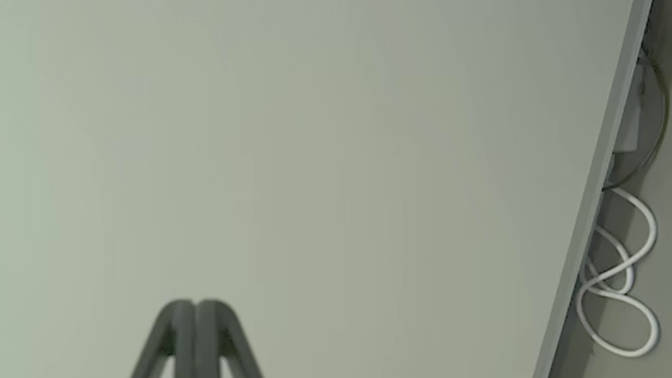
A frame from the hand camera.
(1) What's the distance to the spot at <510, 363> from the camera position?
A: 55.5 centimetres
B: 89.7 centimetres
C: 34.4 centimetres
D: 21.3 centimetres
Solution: B
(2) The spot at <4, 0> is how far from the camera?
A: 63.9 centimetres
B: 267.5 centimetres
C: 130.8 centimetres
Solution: A
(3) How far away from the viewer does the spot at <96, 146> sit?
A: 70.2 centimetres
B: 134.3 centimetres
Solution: A
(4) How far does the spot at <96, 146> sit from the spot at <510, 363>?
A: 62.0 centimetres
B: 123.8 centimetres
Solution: A
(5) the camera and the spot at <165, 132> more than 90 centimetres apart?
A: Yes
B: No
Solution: B
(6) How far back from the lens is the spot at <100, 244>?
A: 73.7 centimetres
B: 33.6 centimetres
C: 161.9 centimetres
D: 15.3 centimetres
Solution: A
